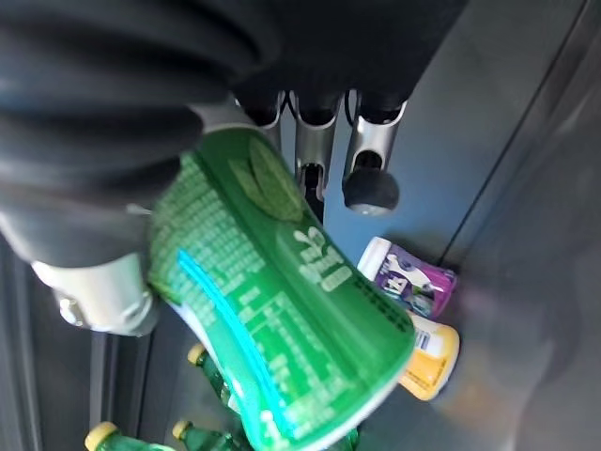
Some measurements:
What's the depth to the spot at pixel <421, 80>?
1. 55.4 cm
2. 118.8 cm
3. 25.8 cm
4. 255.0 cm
3
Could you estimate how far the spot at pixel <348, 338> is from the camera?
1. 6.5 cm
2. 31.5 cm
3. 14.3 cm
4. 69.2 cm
1
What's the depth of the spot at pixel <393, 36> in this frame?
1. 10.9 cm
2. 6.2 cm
2
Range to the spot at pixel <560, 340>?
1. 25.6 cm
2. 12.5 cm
2
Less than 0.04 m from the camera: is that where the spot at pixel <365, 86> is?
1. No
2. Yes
1
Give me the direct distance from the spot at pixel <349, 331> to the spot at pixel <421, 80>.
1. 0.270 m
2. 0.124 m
1
